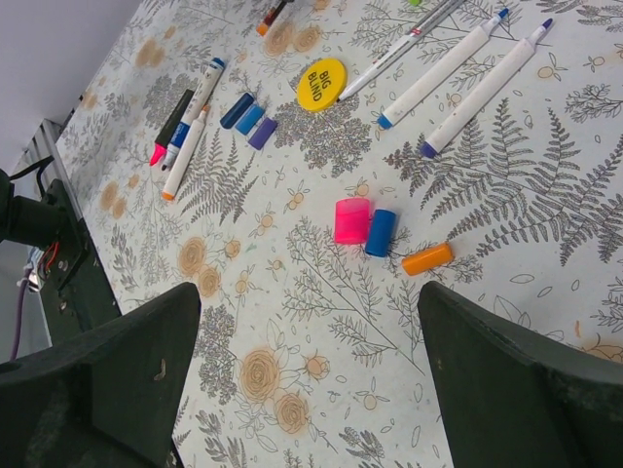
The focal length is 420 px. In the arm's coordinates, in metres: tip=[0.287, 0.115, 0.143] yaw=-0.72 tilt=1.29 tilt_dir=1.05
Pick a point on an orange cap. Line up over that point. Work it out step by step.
Orange cap: pixel (436, 255)
Where the gripper would land: (442, 333)
Offset right in the image ≈ 0.004 m
Offset up in the image ≈ 0.046 m
Image right, in the arm's axes = (cos(yaw), sin(yaw)) = (cos(-0.72), sin(-0.72)) = (0.752, -0.659)
Image up, in the arm's axes = (-sin(yaw), cos(yaw)) = (0.659, 0.752)
Move = offset right · image right + offset up · image up = 0.004 · (0.752, -0.659) + 0.046 · (0.659, 0.752) = (0.033, 0.032) m
Goal = tip + move = (0.287, 0.115) + (0.033, 0.032) = (0.320, 0.147) m
Length of the move = √(0.033² + 0.032²) = 0.046 m
Lined up before the move (within 0.02 m)? 0.046 ≥ 0.02, so no
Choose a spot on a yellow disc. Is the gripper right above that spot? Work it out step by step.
Yellow disc: pixel (322, 83)
Where the gripper would land: (442, 333)
Offset right in the image ≈ -0.078 m
Offset up in the image ≈ 0.221 m
Image right, in the arm's axes = (cos(yaw), sin(yaw)) = (cos(-0.72), sin(-0.72)) = (0.752, -0.659)
Image up, in the arm's axes = (-sin(yaw), cos(yaw)) = (0.659, 0.752)
Move = offset right · image right + offset up · image up = -0.078 · (0.752, -0.659) + 0.221 · (0.659, 0.752) = (0.087, 0.218) m
Goal = tip + move = (0.287, 0.115) + (0.087, 0.218) = (0.374, 0.333) m
Length of the move = √(0.087² + 0.218²) = 0.235 m
Lined up (within 0.02 m)? 0.235 ≥ 0.02, so no
